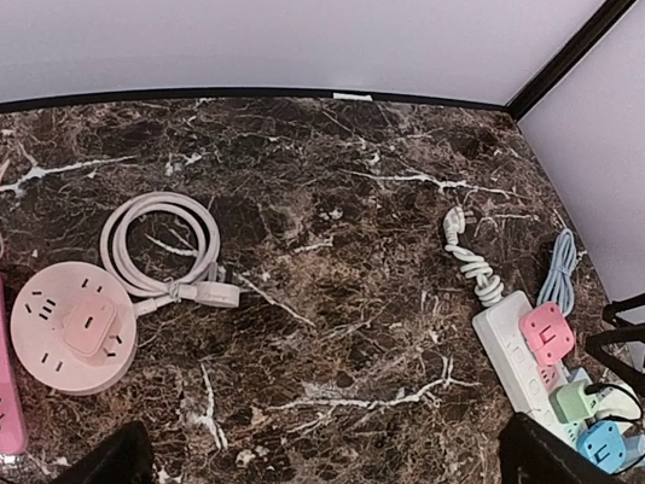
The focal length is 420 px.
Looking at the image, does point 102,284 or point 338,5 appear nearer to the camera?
point 102,284

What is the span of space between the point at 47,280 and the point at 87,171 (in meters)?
0.128

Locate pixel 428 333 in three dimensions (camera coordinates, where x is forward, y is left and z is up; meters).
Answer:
(0.411, -0.109, -0.095)

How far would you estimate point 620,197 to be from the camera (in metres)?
0.600

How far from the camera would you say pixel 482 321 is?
0.419 meters

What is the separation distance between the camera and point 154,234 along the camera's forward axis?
0.349 m

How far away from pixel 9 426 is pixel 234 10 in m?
0.426

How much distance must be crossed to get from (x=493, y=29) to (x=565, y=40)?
199mm

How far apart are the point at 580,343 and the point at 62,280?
2.024 ft

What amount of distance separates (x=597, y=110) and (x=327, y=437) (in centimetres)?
69.5

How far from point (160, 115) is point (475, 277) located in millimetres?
394

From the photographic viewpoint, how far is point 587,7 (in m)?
0.525

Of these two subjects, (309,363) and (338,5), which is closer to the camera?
(309,363)

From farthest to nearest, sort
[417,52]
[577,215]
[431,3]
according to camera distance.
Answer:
[577,215]
[417,52]
[431,3]

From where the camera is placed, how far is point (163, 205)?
0.360 meters

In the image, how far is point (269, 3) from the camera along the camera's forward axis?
1.264 ft

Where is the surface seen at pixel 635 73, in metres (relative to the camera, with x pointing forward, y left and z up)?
(0.526, -0.539, 0.283)

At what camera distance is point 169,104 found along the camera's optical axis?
419 millimetres

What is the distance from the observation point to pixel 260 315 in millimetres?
355

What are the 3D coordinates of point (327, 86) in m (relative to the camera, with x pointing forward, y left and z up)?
(0.544, -0.008, 0.214)

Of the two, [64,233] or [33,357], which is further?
[64,233]

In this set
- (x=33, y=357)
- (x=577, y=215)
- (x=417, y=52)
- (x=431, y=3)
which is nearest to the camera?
(x=33, y=357)

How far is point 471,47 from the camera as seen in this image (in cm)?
55.4
